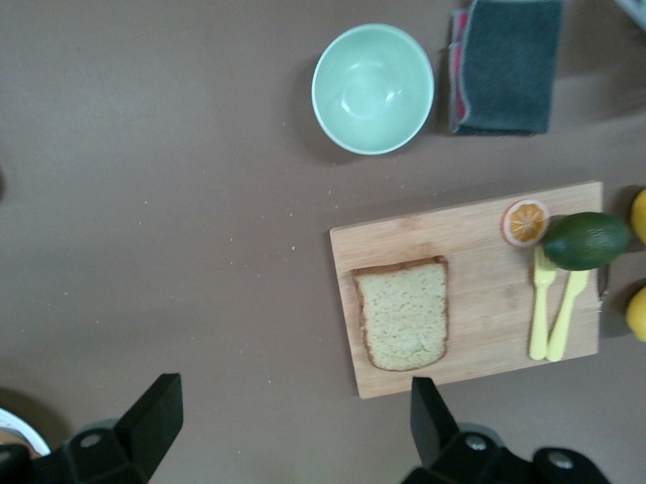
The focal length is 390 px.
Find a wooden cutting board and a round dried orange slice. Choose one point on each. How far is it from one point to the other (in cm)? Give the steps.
Wooden cutting board: at (490, 272), depth ~ 48.2 cm
Round dried orange slice: at (526, 219), depth ~ 46.0 cm
Difference across the image ~ 7.3 cm
Depth difference = 48.2 - 46.0 = 2.2 cm
Straight-line distance = sqrt(difference across the image**2 + depth difference**2) = sqrt(7.3**2 + 2.2**2) = 7.6 cm
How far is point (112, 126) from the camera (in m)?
0.426
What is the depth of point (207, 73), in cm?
41.7
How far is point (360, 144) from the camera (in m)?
0.411
